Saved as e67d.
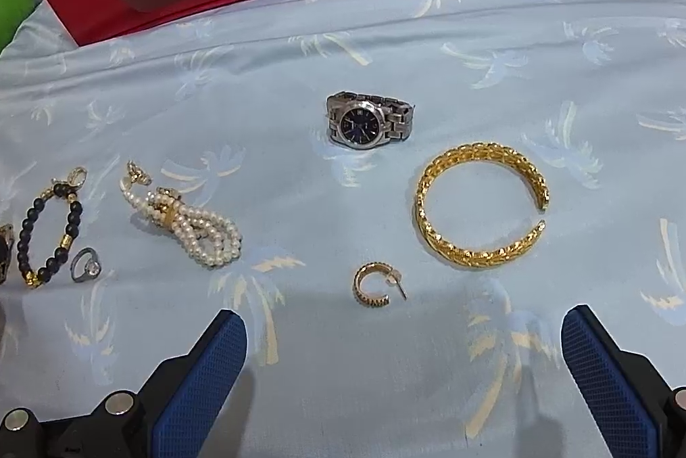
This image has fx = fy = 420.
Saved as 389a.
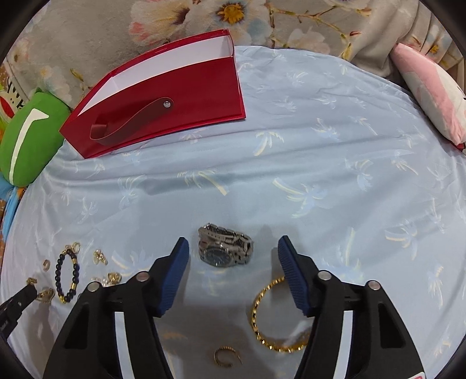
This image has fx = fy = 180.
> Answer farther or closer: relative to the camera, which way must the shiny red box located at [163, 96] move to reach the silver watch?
closer
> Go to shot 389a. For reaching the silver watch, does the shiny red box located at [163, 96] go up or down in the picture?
down
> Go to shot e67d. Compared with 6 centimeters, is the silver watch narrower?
yes
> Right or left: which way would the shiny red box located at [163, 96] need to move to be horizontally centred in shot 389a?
right
